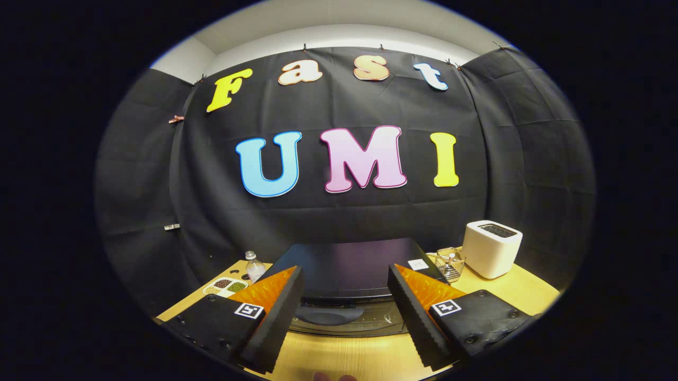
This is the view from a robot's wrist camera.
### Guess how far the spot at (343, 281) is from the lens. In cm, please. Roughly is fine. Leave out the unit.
25

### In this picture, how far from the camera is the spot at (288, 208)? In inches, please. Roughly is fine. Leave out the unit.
28

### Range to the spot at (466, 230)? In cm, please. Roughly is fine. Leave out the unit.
48

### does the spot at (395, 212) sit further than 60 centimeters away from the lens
yes

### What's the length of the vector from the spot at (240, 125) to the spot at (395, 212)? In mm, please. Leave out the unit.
861

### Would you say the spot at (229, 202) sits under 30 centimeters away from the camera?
no

